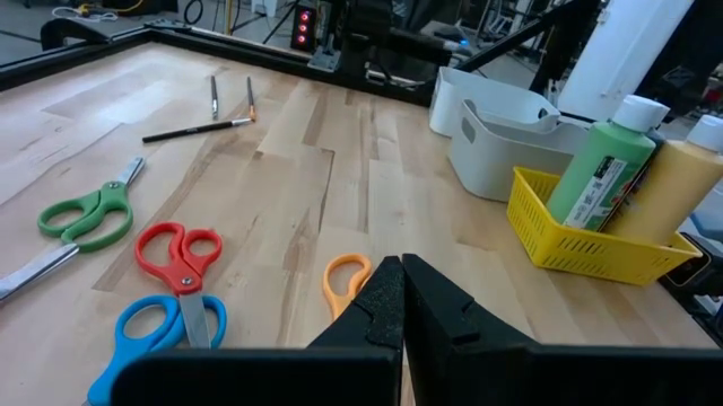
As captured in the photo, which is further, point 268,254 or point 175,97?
point 175,97

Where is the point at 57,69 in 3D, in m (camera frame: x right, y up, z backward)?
(-0.394, 0.177, -0.463)

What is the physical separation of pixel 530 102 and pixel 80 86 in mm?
686

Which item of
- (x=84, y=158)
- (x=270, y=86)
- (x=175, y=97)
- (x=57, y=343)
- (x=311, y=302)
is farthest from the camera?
(x=270, y=86)

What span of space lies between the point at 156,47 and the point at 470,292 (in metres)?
0.663

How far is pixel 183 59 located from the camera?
620 millimetres

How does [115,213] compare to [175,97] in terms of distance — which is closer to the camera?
[115,213]

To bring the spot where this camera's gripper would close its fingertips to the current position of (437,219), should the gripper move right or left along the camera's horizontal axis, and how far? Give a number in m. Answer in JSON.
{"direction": "right", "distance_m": 0.066}

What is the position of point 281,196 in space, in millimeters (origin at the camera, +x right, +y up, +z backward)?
(-79, 10, -349)

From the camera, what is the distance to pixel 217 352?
36 mm

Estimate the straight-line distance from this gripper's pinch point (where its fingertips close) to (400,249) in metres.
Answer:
0.216

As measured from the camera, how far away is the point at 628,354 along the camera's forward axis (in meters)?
0.035

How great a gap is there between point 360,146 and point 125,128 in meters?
0.271

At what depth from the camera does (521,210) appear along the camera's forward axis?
0.383m

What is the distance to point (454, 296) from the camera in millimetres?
77

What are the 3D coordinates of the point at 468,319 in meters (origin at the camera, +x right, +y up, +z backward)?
(0.019, -0.020, -0.066)

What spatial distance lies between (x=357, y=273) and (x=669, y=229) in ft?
0.924

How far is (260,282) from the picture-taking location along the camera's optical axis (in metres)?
0.258

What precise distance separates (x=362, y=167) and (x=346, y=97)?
25.8 cm

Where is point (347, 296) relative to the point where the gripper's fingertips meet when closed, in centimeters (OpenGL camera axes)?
(-2.2, -4.5, -15.3)

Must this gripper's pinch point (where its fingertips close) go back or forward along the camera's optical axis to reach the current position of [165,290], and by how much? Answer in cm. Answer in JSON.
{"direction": "forward", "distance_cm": 12.4}

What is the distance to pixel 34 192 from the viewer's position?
0.915ft

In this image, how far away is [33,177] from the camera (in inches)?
11.49

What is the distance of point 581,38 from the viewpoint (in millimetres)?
658

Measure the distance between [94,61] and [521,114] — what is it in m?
0.693

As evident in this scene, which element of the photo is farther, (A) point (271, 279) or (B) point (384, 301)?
(A) point (271, 279)

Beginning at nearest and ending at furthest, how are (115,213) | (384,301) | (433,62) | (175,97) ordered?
(384,301) < (115,213) < (175,97) < (433,62)
